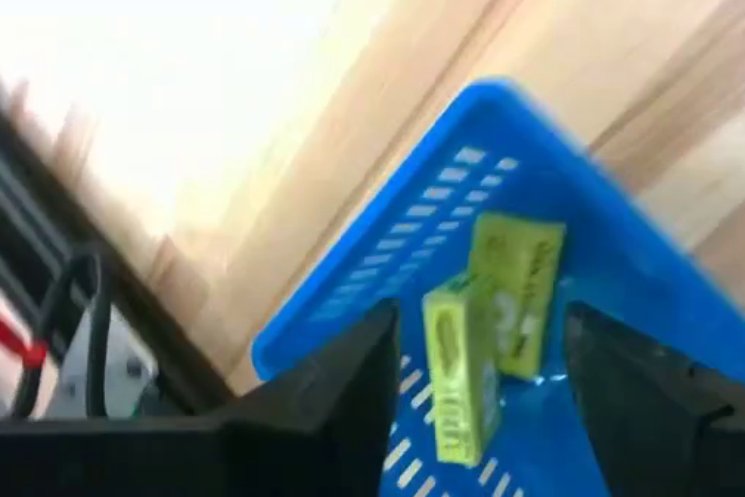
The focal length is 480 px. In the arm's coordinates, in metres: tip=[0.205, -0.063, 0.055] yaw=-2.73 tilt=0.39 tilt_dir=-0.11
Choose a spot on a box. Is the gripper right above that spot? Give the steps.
Box: at (459, 328)
Going straight down, the gripper lands at: (530, 262)
Offset right in the picture ~ -0.017 m
Offset up in the picture ~ -0.017 m
Picture right, in the arm's axes = (cos(yaw), sin(yaw)) = (cos(-2.73), sin(-2.73)) = (-0.916, -0.400)
Picture up, in the arm's axes = (-sin(yaw), cos(yaw)) = (0.400, -0.916)
Move = offset right * picture right + offset up * picture up = -0.017 * (-0.916, -0.400) + (-0.017) * (0.400, -0.916) = (0.009, 0.022) m
New position = tip + move = (0.205, -0.063) + (0.009, 0.022) = (0.214, -0.041) m
Length of the move = sqrt(0.009**2 + 0.022**2) = 0.024 m
Lined up (within 0.02 m)? 0.024 >= 0.02, so no
